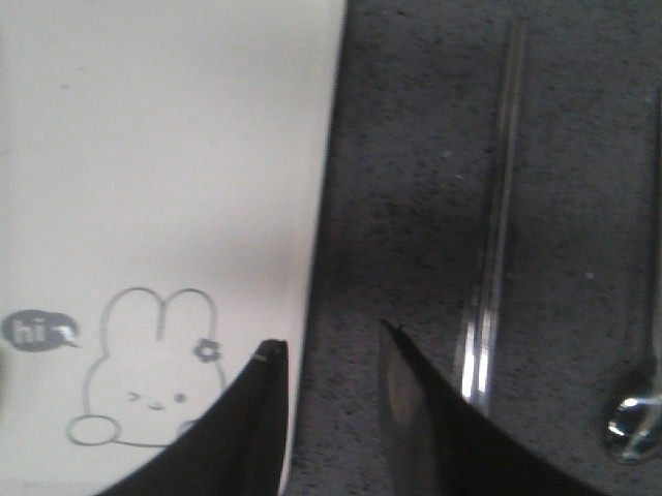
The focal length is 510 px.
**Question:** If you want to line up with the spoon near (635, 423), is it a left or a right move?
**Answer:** right

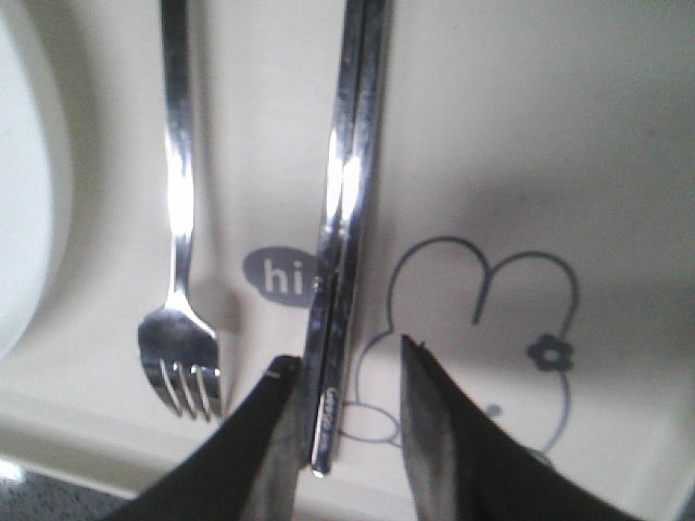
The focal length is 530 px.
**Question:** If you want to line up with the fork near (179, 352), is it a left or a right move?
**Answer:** left

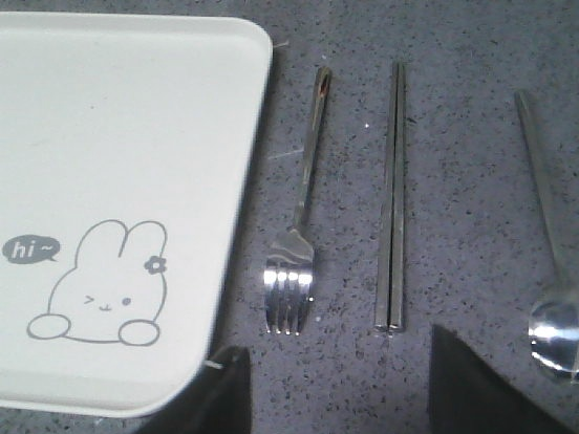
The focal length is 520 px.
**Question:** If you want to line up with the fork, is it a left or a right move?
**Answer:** left

